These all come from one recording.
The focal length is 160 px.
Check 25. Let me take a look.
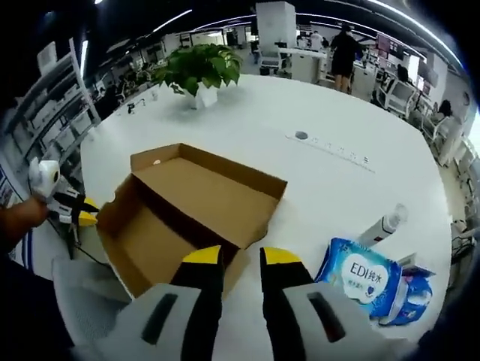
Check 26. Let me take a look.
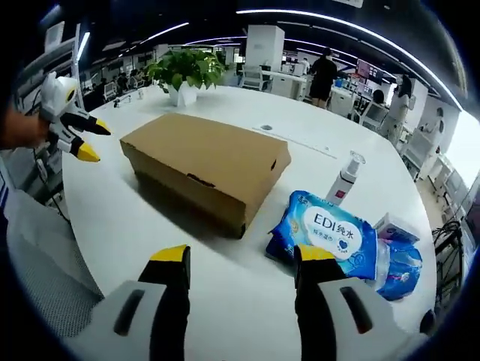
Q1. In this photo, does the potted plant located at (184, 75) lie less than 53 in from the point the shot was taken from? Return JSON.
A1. {"answer": true}

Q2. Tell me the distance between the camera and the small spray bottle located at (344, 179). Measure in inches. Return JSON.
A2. {"answer_in": 8.4}

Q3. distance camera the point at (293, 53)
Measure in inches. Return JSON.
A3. {"answer_in": 170.6}

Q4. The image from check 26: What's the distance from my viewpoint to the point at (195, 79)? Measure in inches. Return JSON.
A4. {"answer_in": 22.3}

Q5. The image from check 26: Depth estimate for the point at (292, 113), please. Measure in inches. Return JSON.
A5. {"answer_in": 26.2}

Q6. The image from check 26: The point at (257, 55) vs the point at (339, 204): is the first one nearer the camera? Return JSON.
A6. {"answer": false}

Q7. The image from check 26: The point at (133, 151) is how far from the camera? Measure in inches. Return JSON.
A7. {"answer_in": 9.4}

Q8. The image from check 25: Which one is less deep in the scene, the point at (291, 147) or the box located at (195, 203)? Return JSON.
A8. {"answer": "box located at (195, 203)"}

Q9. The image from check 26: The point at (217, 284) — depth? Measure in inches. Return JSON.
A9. {"answer_in": 6.6}

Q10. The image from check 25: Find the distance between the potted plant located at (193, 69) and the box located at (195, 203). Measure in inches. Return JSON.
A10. {"answer_in": 20.0}

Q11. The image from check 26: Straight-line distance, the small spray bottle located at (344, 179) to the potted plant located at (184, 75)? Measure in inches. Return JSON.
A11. {"answer_in": 26.9}

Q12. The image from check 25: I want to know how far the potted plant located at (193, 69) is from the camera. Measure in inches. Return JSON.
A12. {"answer_in": 18.6}

